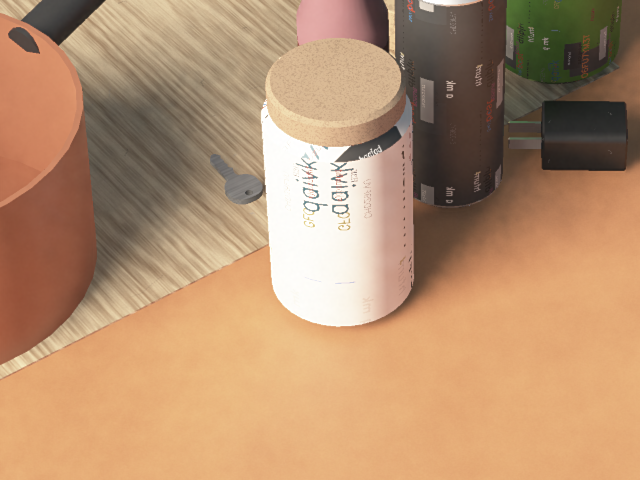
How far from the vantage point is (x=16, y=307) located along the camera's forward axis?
1125mm

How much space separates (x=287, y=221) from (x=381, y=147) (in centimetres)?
6.2

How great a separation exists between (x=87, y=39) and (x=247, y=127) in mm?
117

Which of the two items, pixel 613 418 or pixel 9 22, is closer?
pixel 613 418

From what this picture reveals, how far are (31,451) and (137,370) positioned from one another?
6.7 cm

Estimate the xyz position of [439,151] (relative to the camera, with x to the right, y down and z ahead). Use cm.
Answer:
(5.8, -4.3, 118.1)

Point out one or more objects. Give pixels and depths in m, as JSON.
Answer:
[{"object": "key", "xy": [237, 184], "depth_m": 1.224}]

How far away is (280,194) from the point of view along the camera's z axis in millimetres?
1107

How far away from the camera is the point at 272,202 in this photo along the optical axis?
1119 millimetres

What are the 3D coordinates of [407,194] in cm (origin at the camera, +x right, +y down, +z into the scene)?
(4.0, -2.1, 111.7)

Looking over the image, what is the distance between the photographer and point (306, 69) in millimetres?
1093

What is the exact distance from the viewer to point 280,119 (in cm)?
107.9

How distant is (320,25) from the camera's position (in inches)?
45.99

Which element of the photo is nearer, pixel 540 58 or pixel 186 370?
pixel 186 370

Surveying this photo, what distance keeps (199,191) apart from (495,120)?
15.6 cm

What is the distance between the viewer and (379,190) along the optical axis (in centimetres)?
109.5

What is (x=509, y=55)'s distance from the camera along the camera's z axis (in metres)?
1.273
